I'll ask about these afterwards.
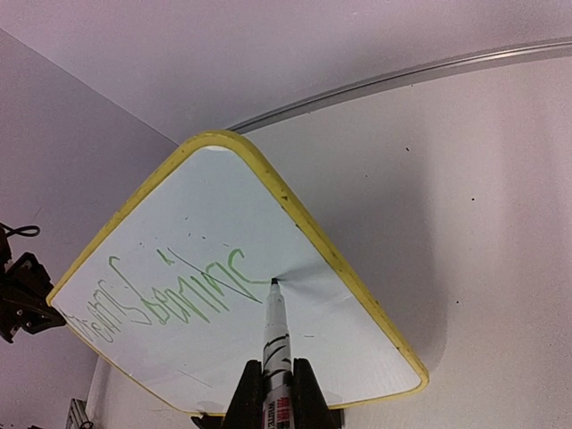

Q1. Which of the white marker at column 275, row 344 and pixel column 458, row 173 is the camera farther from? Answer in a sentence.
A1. In this photo, of the white marker at column 275, row 344 and pixel column 458, row 173, the more distant one is pixel column 458, row 173.

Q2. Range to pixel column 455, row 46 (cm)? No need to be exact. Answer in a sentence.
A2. From the lens, pixel column 455, row 46 is about 31 cm away.

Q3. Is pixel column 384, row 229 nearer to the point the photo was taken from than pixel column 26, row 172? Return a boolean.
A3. true

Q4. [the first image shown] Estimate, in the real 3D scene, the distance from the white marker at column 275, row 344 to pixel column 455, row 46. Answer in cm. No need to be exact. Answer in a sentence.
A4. The distance of the white marker at column 275, row 344 from pixel column 455, row 46 is about 40 cm.

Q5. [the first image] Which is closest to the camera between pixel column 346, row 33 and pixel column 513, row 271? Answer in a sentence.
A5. The nearer to the camera, of pixel column 346, row 33 and pixel column 513, row 271, is pixel column 513, row 271.

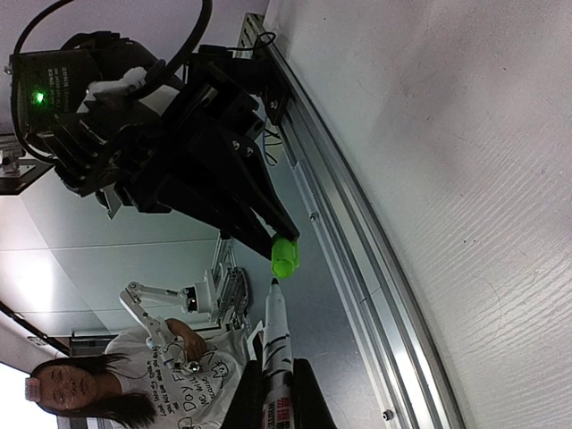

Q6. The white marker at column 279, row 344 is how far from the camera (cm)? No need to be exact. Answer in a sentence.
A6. The white marker at column 279, row 344 appears at a camera distance of 10 cm.

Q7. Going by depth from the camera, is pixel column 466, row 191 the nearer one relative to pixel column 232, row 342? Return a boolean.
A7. true

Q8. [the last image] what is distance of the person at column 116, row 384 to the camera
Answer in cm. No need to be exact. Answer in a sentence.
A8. The estimated depth of the person at column 116, row 384 from the camera is 79 cm.

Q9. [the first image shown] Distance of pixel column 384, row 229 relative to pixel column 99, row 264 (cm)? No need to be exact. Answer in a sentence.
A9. The Euclidean distance from pixel column 99, row 264 to pixel column 384, row 229 measures 24 cm.

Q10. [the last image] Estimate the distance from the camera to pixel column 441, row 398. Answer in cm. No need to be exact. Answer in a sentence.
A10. The camera is separated from pixel column 441, row 398 by 20 cm.

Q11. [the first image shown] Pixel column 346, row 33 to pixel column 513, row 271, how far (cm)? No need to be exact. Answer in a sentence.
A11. In the real scene, pixel column 346, row 33 and pixel column 513, row 271 are separated by 34 cm, point to point.

